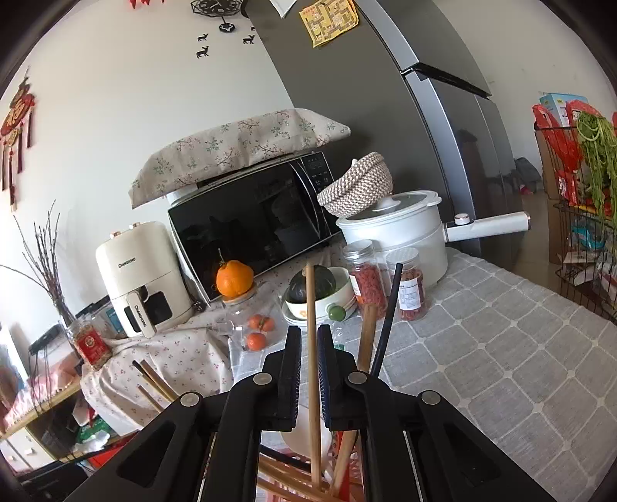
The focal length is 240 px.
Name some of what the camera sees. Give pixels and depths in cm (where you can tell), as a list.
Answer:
- thicker wooden handle (366, 336): 11.9 cm
- thin light wooden chopstick (311, 348)
- black chopstick (390, 317)

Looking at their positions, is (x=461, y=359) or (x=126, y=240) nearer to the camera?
(x=461, y=359)

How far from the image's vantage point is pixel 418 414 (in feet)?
0.20

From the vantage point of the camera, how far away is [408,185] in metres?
0.63

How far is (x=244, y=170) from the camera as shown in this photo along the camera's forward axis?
1.744ft

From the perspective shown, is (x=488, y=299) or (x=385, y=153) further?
(x=385, y=153)

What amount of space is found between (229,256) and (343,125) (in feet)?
1.51

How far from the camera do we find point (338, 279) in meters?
0.51

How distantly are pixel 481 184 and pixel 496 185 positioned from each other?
193 millimetres

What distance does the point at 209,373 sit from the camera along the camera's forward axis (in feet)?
1.74

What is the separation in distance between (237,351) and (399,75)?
0.81 metres

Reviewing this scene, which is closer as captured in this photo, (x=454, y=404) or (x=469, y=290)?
(x=454, y=404)

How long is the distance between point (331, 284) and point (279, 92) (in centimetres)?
89.4

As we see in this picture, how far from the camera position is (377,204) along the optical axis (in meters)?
0.47

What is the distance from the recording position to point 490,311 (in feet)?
1.01

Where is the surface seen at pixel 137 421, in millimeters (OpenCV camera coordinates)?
(-455, 395, 406)

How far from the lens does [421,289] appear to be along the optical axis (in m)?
0.37

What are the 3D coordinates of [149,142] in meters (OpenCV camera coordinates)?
(-0.594, -0.477, 0.635)
